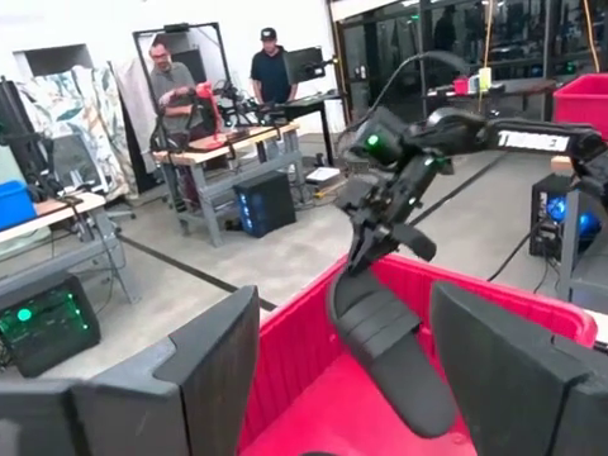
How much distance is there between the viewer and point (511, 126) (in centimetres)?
55.3

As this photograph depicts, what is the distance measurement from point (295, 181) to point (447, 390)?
3863mm

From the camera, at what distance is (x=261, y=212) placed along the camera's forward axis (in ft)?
12.17

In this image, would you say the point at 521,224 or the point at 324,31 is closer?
the point at 521,224

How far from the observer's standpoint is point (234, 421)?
0.277 ft

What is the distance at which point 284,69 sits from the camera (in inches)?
169.84

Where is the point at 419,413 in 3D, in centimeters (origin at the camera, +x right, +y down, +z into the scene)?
(14.8, 23.7, 51.7)

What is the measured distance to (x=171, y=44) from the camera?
3.88 meters

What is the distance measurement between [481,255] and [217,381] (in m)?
2.97

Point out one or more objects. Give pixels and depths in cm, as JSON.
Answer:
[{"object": "bin", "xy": [328, 403], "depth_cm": 76.4}]

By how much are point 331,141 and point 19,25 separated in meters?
3.85

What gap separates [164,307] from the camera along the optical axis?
298.3cm

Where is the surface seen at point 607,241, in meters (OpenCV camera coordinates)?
(1.658, 0.073, 2.190)

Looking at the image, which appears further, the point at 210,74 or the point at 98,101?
the point at 98,101

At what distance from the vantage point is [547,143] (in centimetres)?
54.6

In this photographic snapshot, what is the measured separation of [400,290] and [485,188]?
335.0 centimetres

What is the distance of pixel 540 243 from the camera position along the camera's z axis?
8.232ft

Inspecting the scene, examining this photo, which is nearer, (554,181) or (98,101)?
(554,181)
